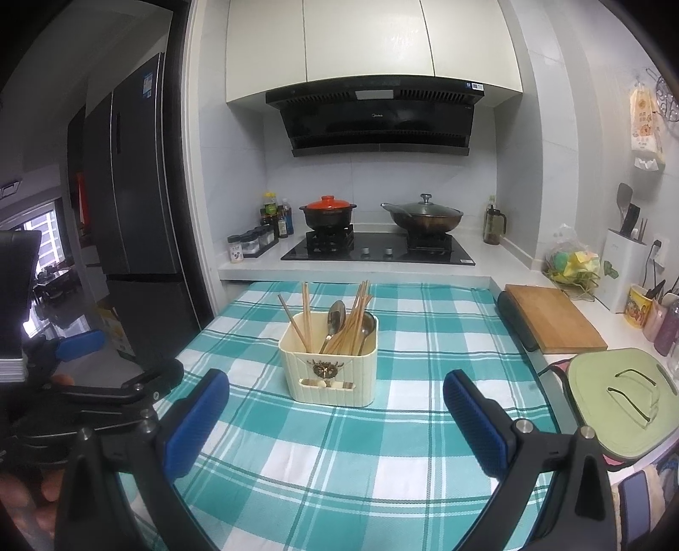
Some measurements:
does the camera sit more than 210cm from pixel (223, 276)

no

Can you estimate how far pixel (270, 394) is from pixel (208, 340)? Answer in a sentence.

As the crow flies, pixel (208, 340) to pixel (270, 394) is 27.7cm.

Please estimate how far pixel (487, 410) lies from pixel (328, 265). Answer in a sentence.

The direct distance between pixel (487, 410) and pixel (328, 265) works out to 86.1cm.

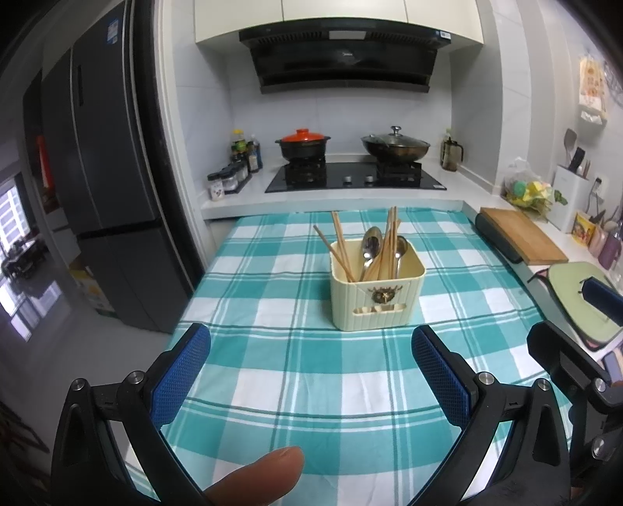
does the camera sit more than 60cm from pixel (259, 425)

no

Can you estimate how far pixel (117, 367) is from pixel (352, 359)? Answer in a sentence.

As the crow flies, pixel (352, 359) to pixel (117, 367) is 159.0cm.

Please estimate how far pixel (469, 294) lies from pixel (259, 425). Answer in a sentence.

The direct distance between pixel (469, 294) and pixel (259, 425) works out to 50.3cm.

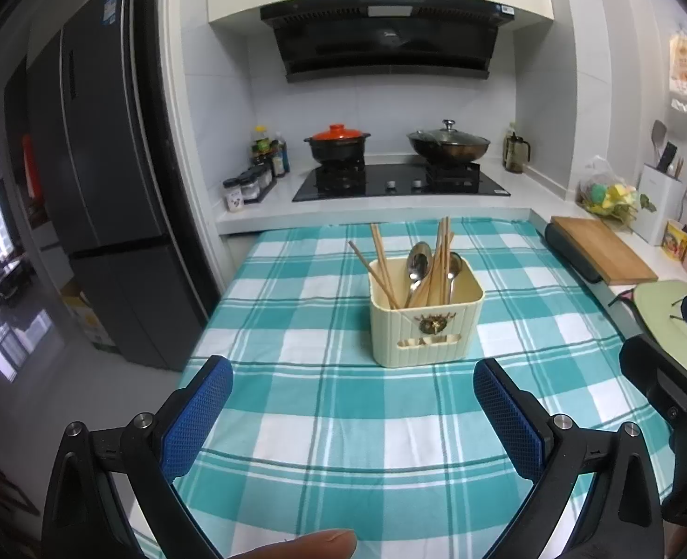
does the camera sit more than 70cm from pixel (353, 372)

no

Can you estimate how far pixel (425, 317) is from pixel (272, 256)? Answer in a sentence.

As the crow flies, pixel (272, 256) to pixel (425, 317) is 49.4cm.

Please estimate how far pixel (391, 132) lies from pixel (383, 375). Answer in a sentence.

The direct distance between pixel (391, 132) and pixel (383, 375) works out to 113.2cm.

